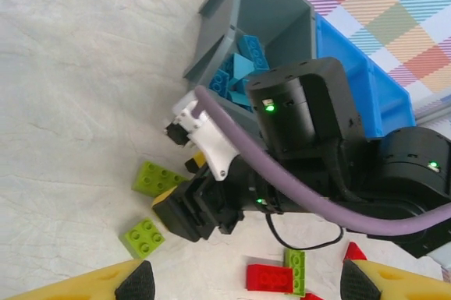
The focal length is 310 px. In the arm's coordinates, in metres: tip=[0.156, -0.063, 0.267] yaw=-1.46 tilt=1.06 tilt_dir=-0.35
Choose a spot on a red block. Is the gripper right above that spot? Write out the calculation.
Red block: pixel (268, 278)
Spot straight below the gripper: (69, 296)
Gap right in the image ≈ 0.220 m
Gap up in the image ≈ 0.025 m
Image right, in the arm's axes = (cos(yaw), sin(yaw)) = (cos(-1.46), sin(-1.46)) = (0.111, -0.994)
Image up, in the arm's axes = (-sin(yaw), cos(yaw)) = (0.994, 0.111)
Move = gap right × image right + gap up × image up = 0.220 × (0.111, -0.994) + 0.025 × (0.994, 0.111) = (0.049, -0.216) m
New position = tip + move = (0.156, -0.063) + (0.049, -0.216) = (0.205, -0.279) m
Distance to move = √(0.049² + (-0.216)²) = 0.221 m
Lined up (within 0.02 m)? 0.221 ≥ 0.02, so no
